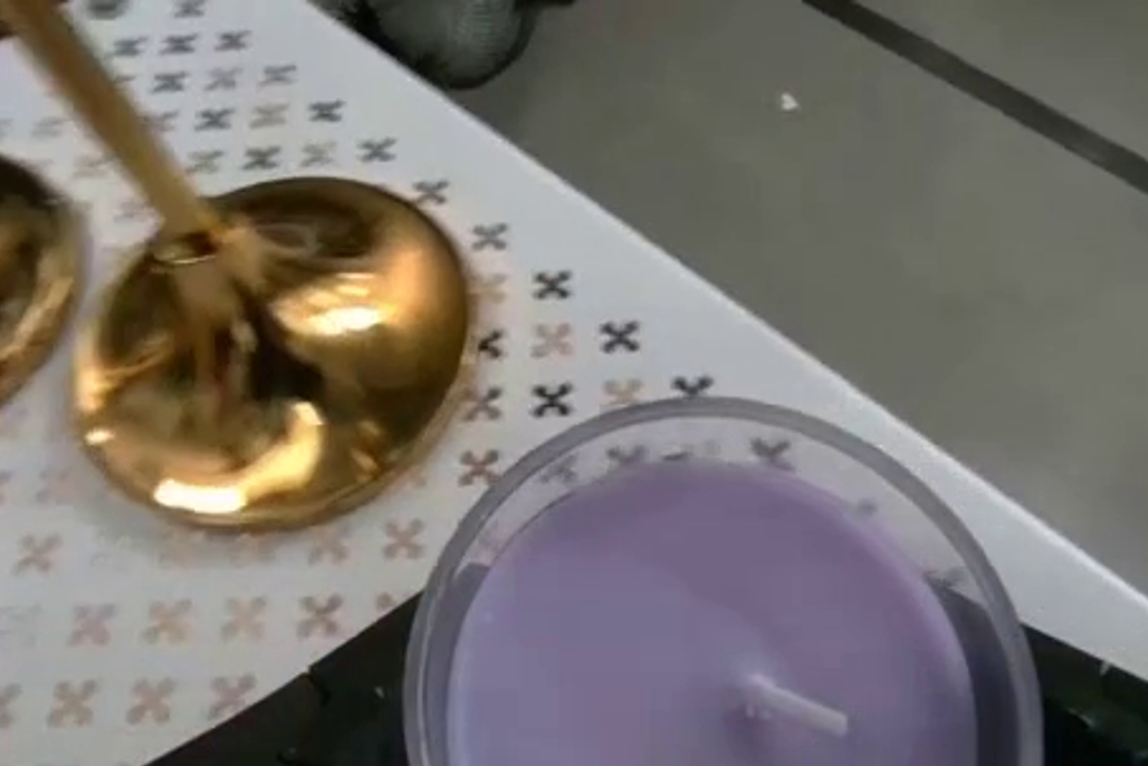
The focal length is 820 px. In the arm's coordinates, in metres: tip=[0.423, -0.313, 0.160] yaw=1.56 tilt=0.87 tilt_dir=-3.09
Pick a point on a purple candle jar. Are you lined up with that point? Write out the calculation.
Purple candle jar: at (726, 721)
Where the gripper would land if it went straight down: (689, 598)
Error right in the picture ≈ 0.002 m
Error up in the picture ≈ -0.022 m
Picture right, in the arm's axes = (cos(yaw), sin(yaw)) = (cos(1.56), sin(1.56)) = (0.011, 1.000)
Picture up, in the arm's axes = (-sin(yaw), cos(yaw)) = (-1.000, 0.011)
Move = error right × picture right + error up × picture up = 0.002 × (0.011, 1.000) + (-0.022) × (-1.000, 0.011) = (0.022, 0.002) m
Target = tip + move = (0.423, -0.313) + (0.022, 0.002) = (0.445, -0.311) m
Length of the move = √(0.022² + 0.002²) = 0.022 m
Lined up (within 0.02 m)? 0.022 ≥ 0.02, so no
